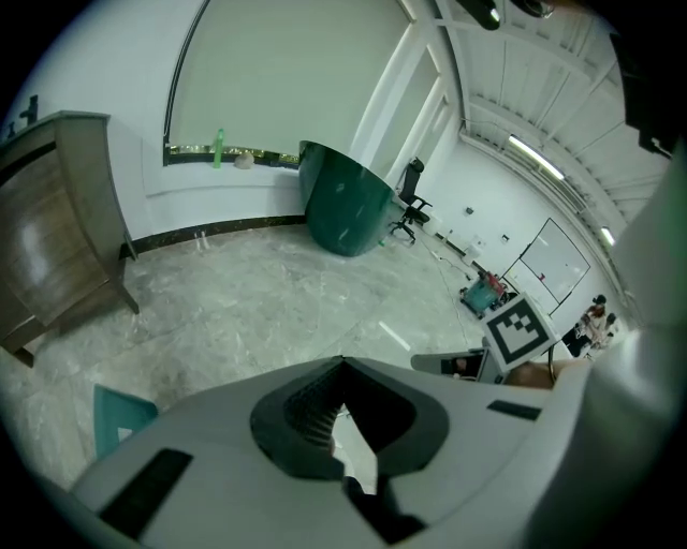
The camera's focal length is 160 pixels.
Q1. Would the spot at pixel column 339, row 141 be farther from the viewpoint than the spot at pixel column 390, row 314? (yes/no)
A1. yes

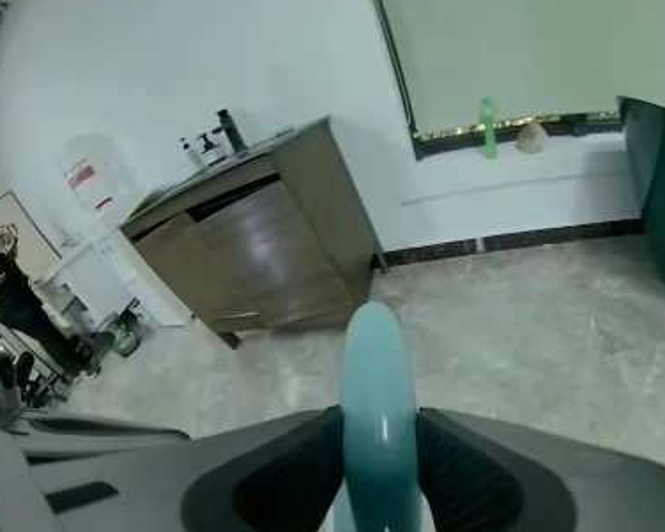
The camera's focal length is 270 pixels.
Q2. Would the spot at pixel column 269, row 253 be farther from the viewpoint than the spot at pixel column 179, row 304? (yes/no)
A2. no

